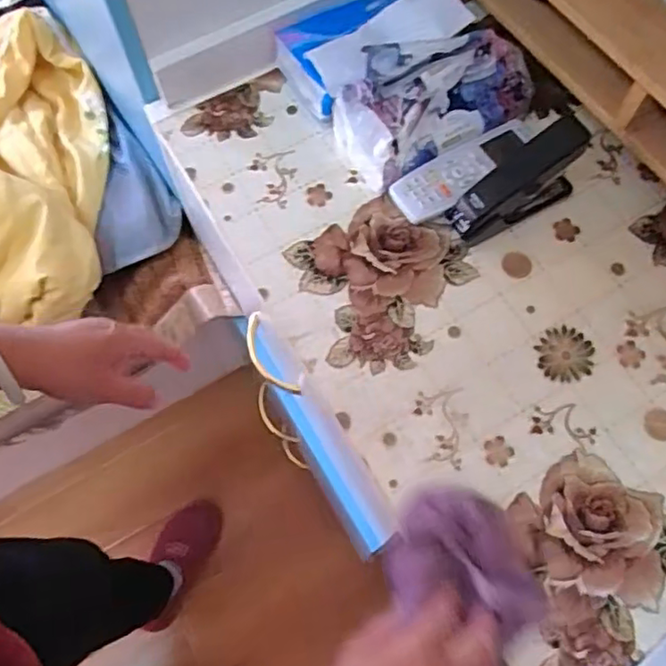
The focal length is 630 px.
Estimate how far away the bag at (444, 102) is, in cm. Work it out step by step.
Opposite edges: (337, 146), (518, 47)
Real span: about 19.6 cm
Span in pixels = sqrt((518 - 337)^2 + (146 - 47)^2) = 206 px
Distance = focal length * real span / span in pixels = 630 * 19.6 / 206 = 59.9 cm
